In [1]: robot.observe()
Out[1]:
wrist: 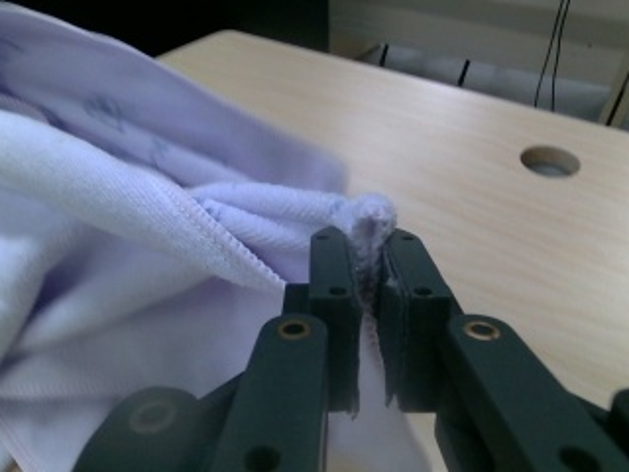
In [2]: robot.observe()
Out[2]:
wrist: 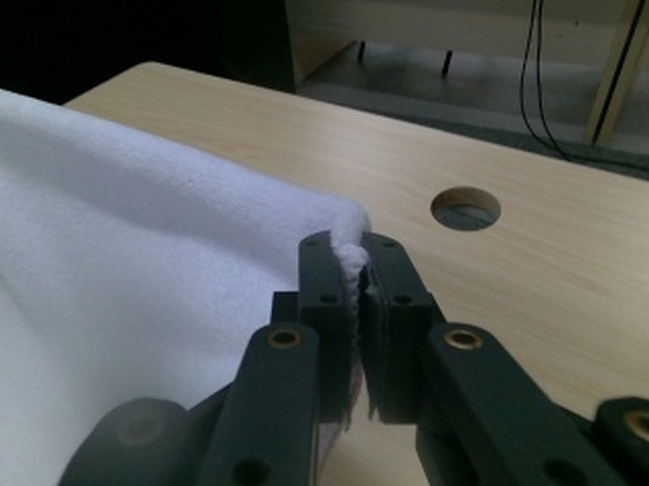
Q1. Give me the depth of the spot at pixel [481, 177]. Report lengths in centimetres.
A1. Somewhere near 35.4 cm.

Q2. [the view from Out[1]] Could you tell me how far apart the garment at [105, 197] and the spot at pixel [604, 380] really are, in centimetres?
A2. I'd say 26.3 cm.

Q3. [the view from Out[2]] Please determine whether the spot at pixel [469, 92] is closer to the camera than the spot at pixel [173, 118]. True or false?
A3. false

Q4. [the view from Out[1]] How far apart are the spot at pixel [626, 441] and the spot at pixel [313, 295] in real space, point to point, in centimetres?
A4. Around 5.0 cm, point to point.

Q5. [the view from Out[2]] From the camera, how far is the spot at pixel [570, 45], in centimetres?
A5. The camera is 122.7 cm from the spot at pixel [570, 45].

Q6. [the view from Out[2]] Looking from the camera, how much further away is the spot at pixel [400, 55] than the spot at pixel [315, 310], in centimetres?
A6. It's 186.5 cm farther away.

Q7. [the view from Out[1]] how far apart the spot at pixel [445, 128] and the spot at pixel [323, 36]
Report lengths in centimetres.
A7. Around 110.3 cm.

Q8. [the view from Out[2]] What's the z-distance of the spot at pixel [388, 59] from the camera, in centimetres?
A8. Somewhere near 193.0 cm.

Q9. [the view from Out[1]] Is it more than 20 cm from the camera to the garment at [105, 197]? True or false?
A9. false

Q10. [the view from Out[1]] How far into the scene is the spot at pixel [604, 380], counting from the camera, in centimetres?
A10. It's 23.1 cm away.

